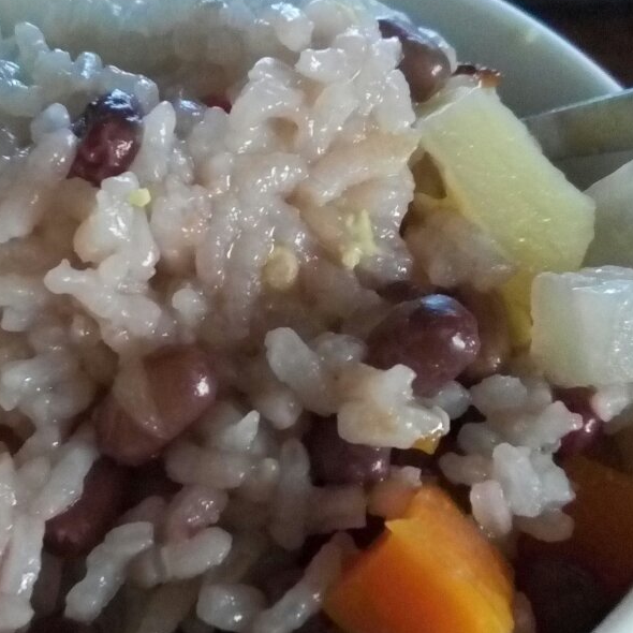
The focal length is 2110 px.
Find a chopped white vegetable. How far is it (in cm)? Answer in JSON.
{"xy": [506, 183], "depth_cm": 22.0}
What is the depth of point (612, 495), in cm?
21.0
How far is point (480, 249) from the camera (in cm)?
21.7
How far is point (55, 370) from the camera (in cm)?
20.9
